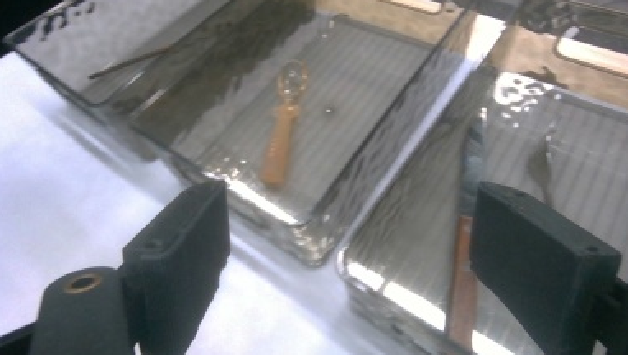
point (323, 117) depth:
32 centimeters
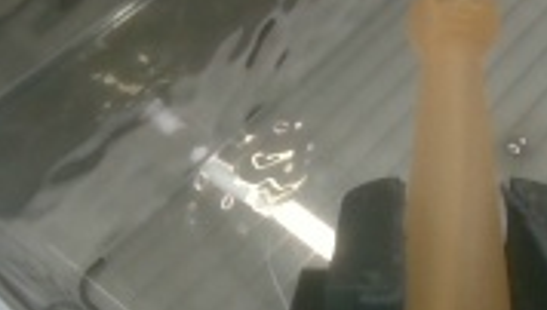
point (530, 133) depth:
22 centimeters
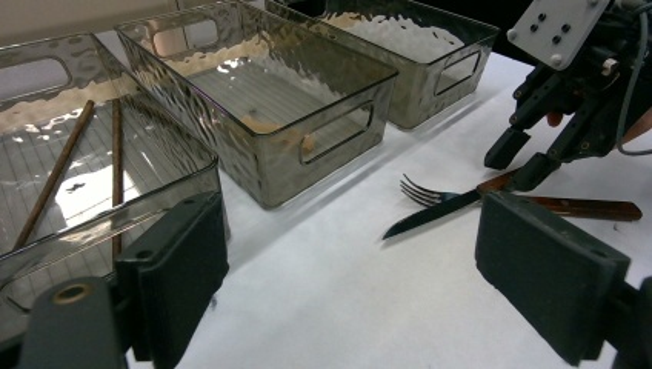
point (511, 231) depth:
8 centimeters
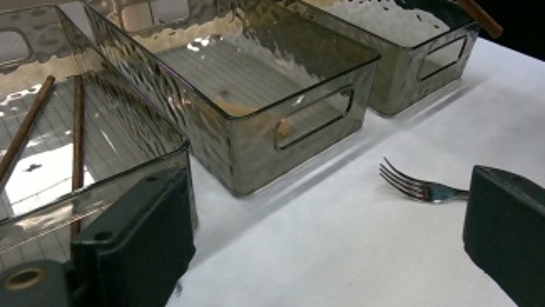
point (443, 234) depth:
25 centimeters
